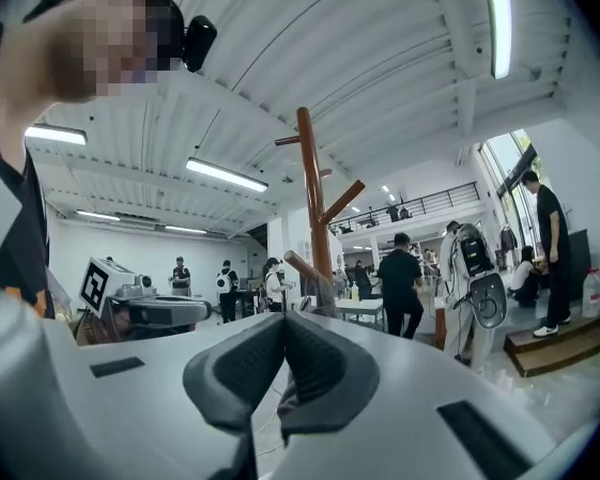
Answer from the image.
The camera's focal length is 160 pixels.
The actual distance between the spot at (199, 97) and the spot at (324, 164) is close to 1.72 m.
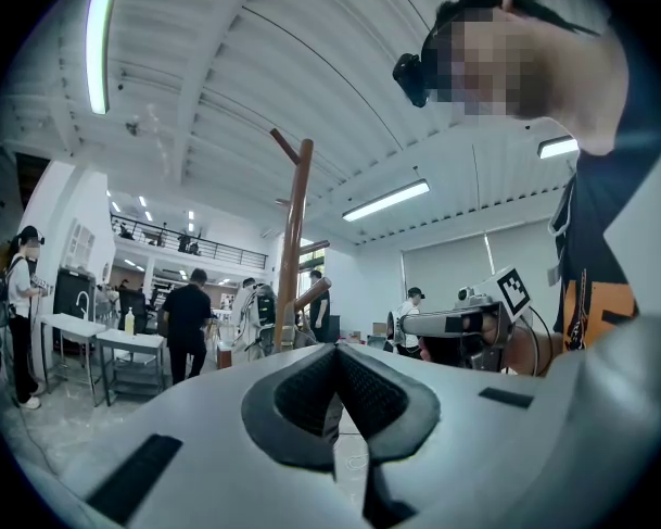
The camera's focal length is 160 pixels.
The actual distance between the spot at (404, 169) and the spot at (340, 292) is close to 3.50 m.
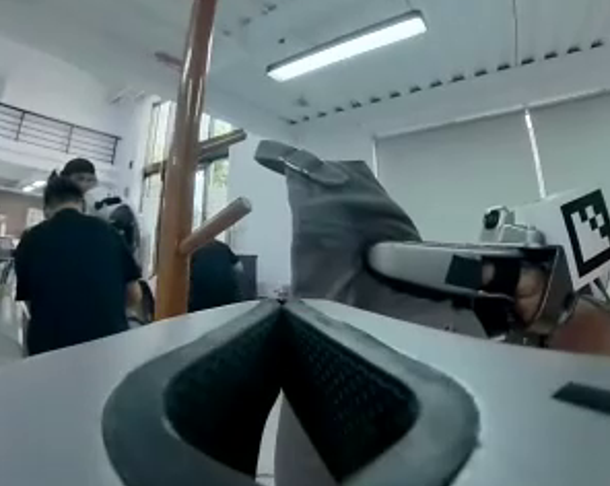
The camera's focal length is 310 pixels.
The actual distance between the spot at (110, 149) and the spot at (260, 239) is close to 3.41 m.
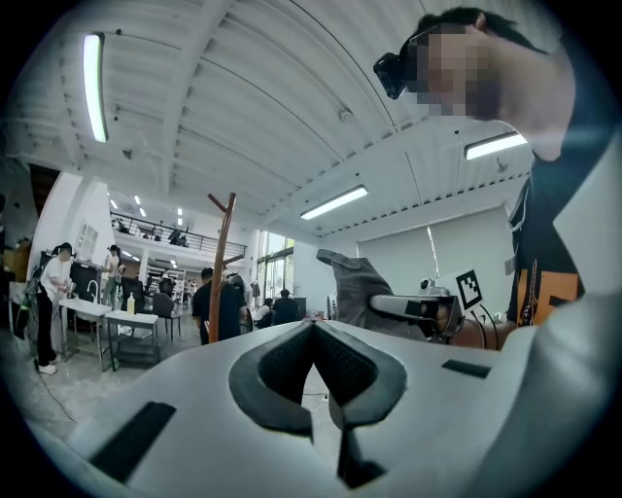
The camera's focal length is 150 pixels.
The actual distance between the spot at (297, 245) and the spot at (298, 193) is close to 2.89 m.
